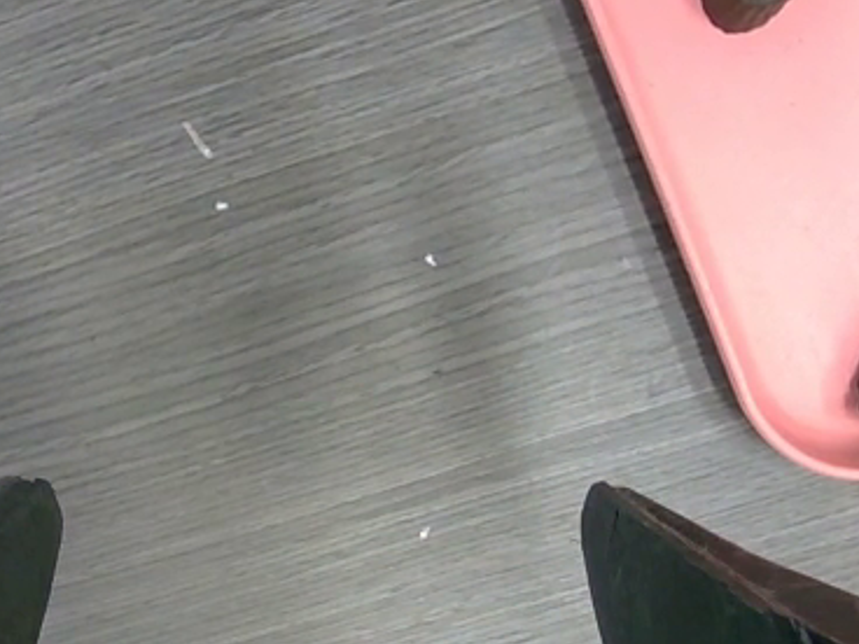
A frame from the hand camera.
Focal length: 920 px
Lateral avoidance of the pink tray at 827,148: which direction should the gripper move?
Left
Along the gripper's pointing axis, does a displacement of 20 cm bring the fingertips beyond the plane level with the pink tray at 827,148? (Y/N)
Y
